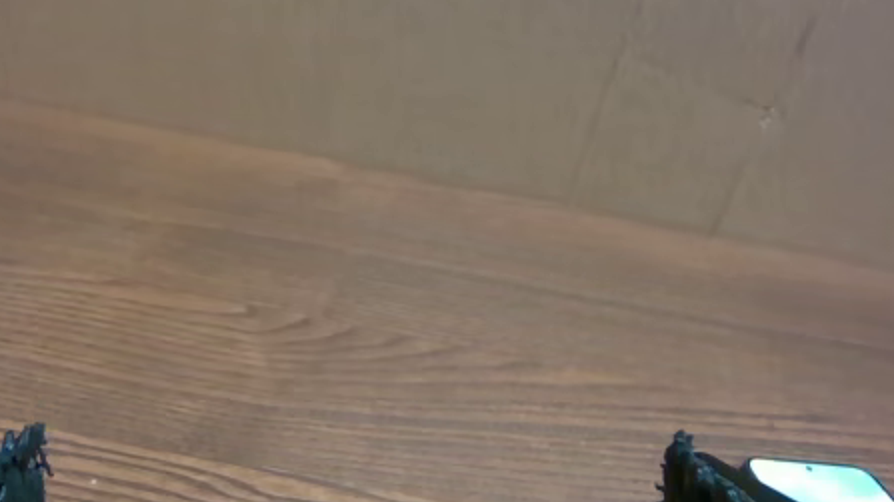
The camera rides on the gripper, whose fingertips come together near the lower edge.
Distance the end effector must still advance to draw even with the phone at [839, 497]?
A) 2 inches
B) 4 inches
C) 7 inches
C
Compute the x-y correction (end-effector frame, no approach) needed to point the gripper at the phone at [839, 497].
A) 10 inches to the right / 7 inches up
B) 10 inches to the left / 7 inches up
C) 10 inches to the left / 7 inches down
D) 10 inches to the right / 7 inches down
D
